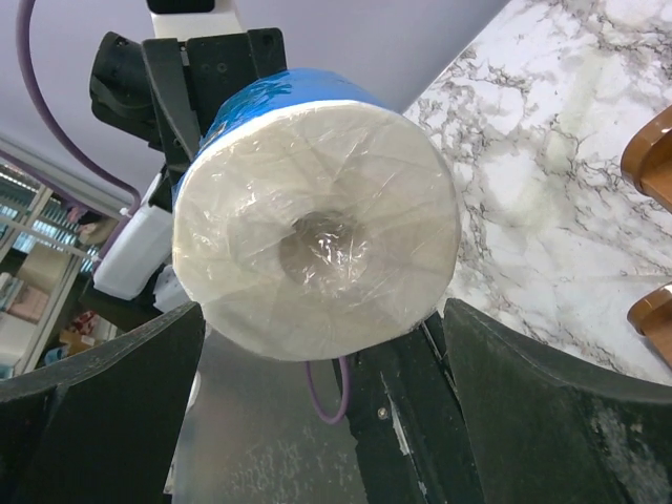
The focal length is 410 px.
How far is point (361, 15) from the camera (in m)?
0.613
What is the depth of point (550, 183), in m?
0.403
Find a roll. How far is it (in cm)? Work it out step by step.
Position in the image: (316, 235)
Edge pixels: (195, 159), (441, 294)
Size in the image = sqrt((441 - 195)**2 + (294 - 159)**2) = 281 px
Actual size ~ 10.7 cm
Distance from the camera = focal length * actual size / size in the image = 410 * 10.7 / 281 = 15.6 cm
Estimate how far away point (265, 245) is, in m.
0.144
